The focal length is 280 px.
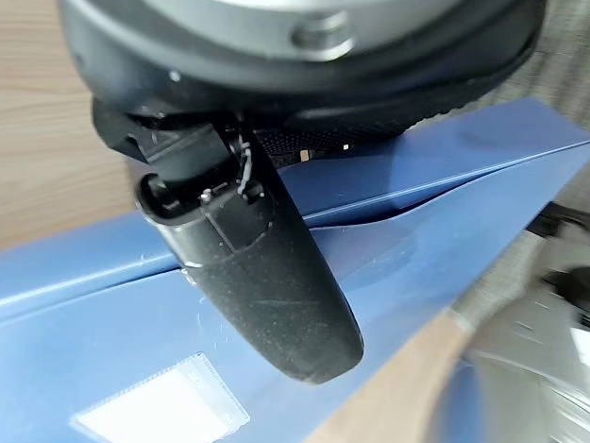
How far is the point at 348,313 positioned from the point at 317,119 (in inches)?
2.19

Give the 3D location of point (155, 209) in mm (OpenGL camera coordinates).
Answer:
(-29, 3, -59)

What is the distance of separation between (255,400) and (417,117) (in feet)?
0.54

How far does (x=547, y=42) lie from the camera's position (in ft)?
1.55

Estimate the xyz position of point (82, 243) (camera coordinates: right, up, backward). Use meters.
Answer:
(-0.061, -0.006, -0.081)

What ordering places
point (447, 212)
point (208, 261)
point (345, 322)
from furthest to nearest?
1. point (447, 212)
2. point (345, 322)
3. point (208, 261)

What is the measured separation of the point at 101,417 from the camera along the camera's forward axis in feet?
0.39

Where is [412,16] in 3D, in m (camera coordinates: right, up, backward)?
(0.018, 0.031, -0.044)

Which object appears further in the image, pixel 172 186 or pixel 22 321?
pixel 22 321

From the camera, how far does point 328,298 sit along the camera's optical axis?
0.251 ft

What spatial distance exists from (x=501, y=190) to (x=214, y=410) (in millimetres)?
175

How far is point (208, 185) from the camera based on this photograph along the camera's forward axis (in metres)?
0.06

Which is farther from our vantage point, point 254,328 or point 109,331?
point 109,331

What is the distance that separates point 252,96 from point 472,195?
101 millimetres

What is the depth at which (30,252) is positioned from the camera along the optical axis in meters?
0.08

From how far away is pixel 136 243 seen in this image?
0.08 metres

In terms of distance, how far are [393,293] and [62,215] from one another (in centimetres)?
55.3

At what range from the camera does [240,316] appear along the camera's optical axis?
2.68 inches

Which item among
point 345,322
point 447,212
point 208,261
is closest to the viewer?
point 208,261

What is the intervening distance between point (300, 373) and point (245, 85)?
7.3cm

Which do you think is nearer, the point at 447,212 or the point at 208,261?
the point at 208,261

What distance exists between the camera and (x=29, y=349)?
8.8 cm

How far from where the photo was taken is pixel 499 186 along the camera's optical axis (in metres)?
0.12
